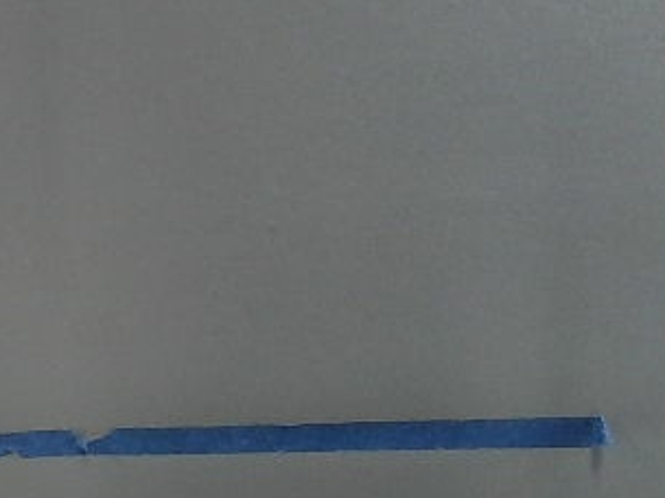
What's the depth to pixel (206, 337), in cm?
about 36.1 cm

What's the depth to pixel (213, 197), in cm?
about 36.7 cm

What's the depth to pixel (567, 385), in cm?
about 34.5 cm

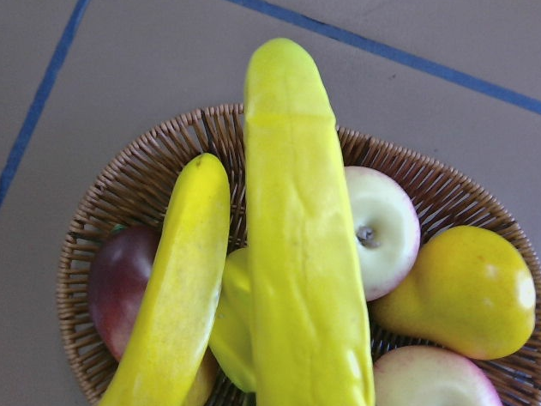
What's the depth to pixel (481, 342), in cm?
about 21.9 cm

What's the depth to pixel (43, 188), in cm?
about 29.3 cm

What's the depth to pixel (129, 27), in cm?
about 30.4 cm

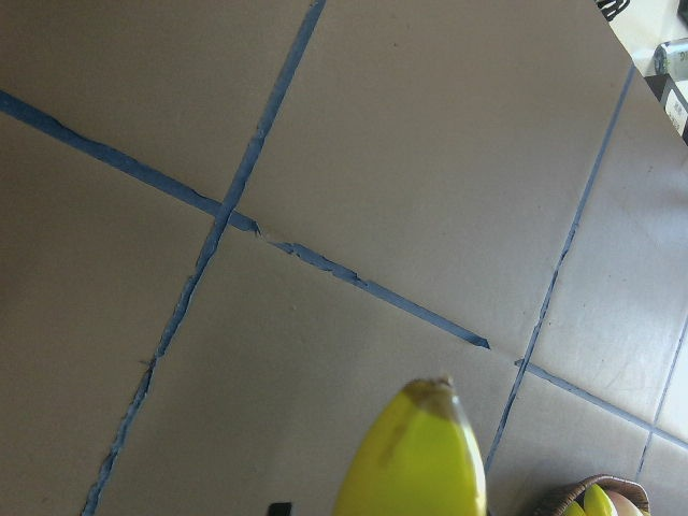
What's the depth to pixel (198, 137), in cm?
about 32.3 cm

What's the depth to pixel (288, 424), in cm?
about 39.4 cm

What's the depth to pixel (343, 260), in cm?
about 40.4 cm

